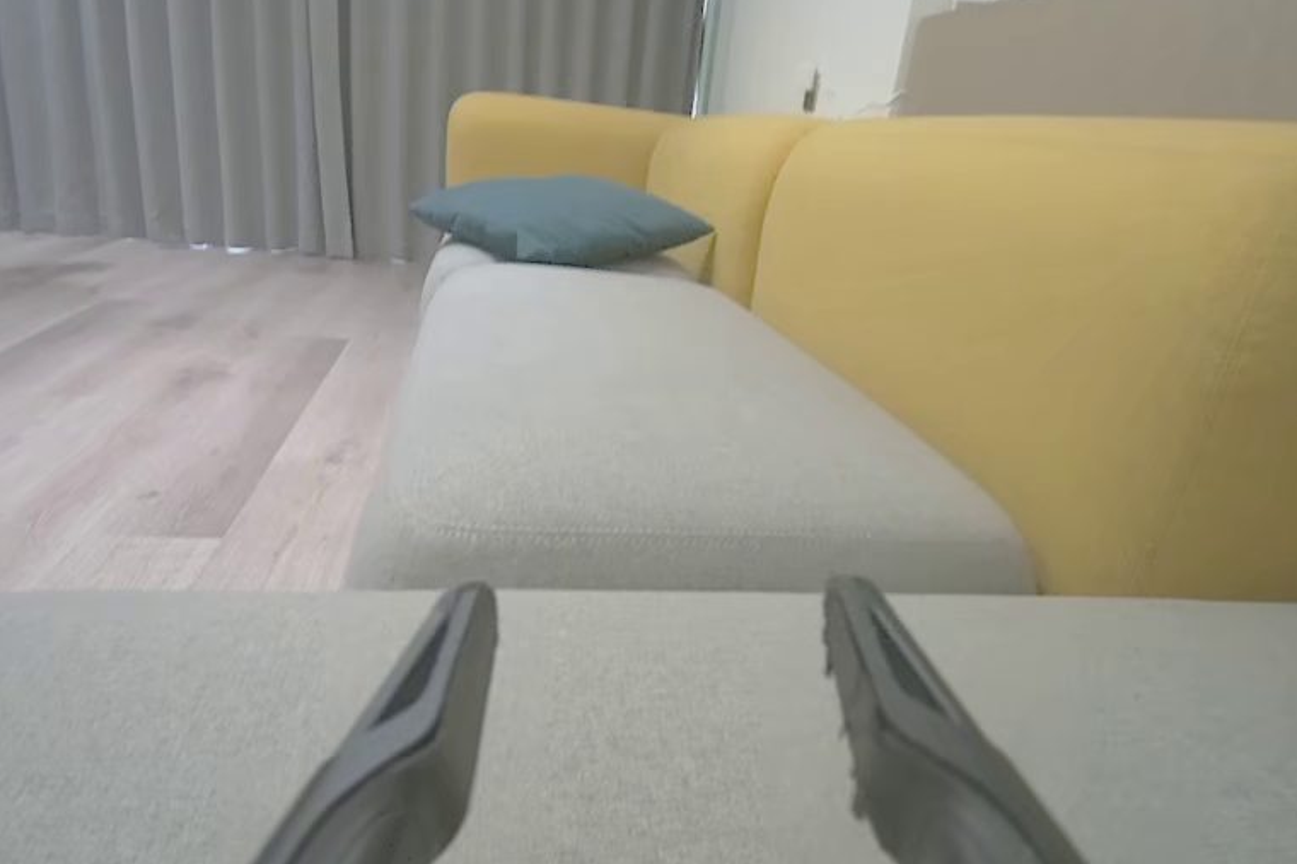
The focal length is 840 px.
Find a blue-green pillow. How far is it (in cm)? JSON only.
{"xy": [558, 217], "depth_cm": 162.0}
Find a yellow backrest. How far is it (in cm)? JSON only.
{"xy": [1132, 344], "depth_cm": 66.2}
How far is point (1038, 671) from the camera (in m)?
0.413
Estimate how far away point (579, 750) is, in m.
0.324
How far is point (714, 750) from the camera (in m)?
0.331
